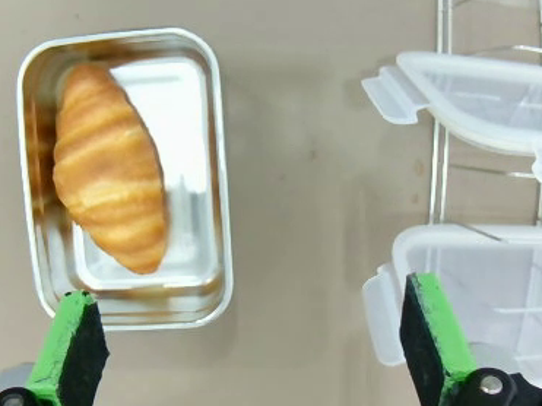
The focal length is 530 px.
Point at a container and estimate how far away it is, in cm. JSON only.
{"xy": [165, 67], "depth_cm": 36.3}
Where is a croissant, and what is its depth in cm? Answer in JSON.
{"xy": [107, 165], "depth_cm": 32.4}
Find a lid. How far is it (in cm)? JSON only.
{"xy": [503, 119], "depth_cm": 22.8}
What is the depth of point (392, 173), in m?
0.371
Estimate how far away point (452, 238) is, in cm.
32.8
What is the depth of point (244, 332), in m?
0.383
